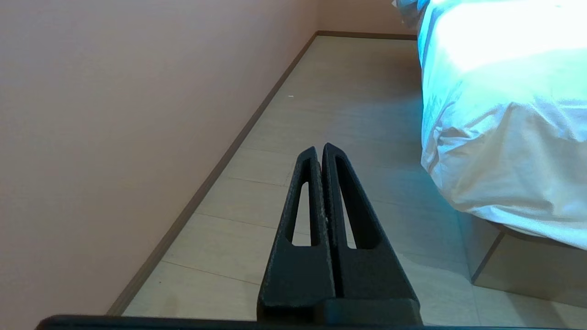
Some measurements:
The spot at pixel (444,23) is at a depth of 0.836 metres.
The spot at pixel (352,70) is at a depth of 1.989 metres.
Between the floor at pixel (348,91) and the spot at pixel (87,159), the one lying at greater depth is the floor at pixel (348,91).
